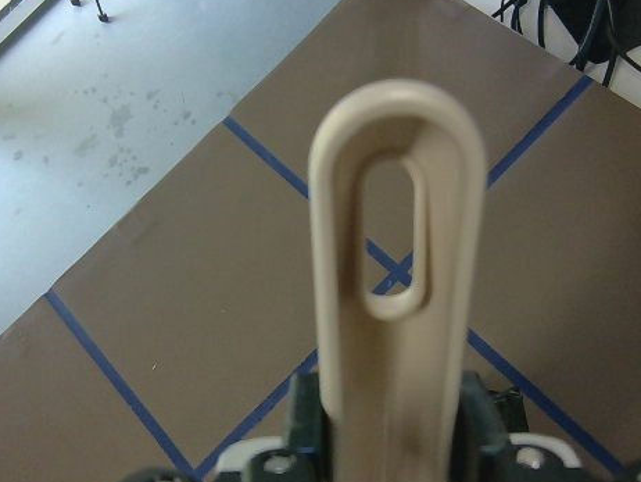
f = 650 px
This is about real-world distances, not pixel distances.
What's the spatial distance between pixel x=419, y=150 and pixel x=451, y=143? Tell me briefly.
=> Close to 0.8 cm.
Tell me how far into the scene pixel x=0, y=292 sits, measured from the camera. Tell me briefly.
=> Looks like 177.2 cm.
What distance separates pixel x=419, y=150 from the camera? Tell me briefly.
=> It's roughly 12.3 cm from the lens.
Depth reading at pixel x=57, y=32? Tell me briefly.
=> Close to 205.3 cm.
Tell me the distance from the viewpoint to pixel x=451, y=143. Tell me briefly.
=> Estimated at 11.7 cm.
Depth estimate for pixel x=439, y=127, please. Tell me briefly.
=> Roughly 11.6 cm from the viewpoint.
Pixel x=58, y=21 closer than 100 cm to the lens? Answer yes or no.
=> No
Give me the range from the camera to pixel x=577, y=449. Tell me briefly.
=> It's 45.4 cm away.
